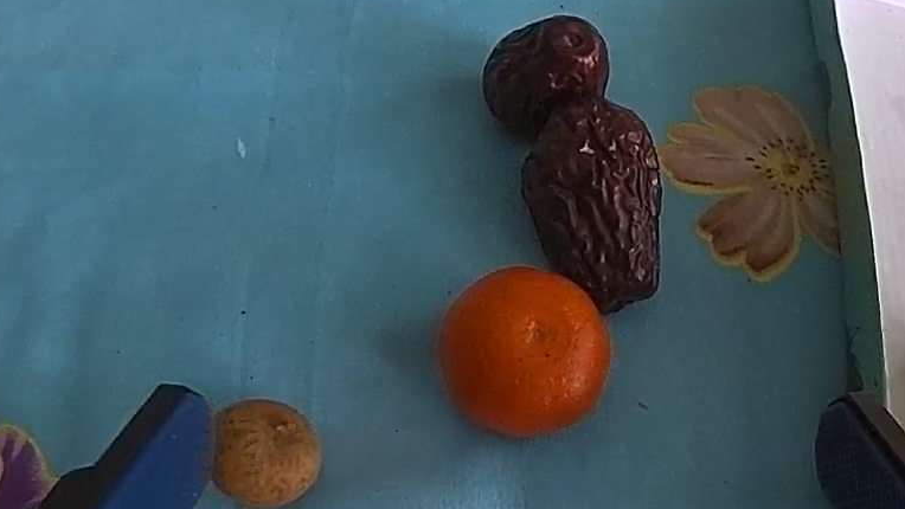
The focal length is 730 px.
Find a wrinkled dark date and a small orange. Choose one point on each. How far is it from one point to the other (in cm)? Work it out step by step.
Wrinkled dark date: at (591, 169), depth ≈ 18.1 cm
Small orange: at (526, 350), depth ≈ 15.1 cm
Difference in the image plane ≈ 4.2 cm
Depth difference = 18.1 - 15.1 = 3.0 cm
Straight-line distance = √(difference in the image plane² + depth difference²) = √(4.2² + 3.0²) = 5.2 cm
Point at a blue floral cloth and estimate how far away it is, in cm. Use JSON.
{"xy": [58, 131], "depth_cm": 20.6}
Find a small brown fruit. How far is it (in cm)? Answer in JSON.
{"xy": [262, 442], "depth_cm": 14.1}
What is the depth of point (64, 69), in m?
0.221
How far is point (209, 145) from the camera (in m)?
0.208
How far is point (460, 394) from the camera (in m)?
0.154
